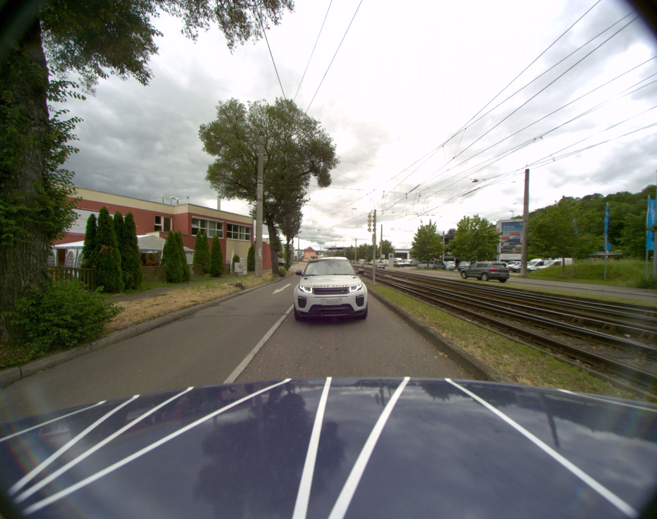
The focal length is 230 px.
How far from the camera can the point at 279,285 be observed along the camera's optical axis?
16.4m

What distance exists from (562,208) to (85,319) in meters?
31.4

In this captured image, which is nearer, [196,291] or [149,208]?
[196,291]

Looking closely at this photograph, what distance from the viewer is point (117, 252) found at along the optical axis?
10029 mm

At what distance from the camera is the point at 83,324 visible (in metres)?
4.06

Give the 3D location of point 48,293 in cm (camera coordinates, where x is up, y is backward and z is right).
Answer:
(-53, -395, -482)

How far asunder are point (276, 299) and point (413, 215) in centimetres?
1562

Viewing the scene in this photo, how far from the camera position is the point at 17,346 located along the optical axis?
3505 millimetres

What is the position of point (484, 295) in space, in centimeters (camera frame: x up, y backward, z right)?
(-165, -1158, 776)

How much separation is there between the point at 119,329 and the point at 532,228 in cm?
3114

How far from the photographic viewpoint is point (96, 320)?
14.5ft

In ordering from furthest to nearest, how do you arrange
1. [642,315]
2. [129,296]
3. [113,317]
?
[129,296] > [642,315] > [113,317]

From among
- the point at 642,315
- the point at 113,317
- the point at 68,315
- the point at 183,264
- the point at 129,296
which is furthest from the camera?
the point at 183,264

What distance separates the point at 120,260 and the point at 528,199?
33.2 m

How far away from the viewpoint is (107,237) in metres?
9.32

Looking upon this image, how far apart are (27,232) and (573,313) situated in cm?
1375

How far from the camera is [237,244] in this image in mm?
28293

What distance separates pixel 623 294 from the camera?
45.9ft

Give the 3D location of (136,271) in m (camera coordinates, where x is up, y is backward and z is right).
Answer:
(-0.41, -10.41, -8.72)

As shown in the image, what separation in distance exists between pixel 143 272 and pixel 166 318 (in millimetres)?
6881

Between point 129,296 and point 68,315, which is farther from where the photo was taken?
point 129,296

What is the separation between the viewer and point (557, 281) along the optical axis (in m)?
20.6

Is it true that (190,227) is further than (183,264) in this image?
Yes
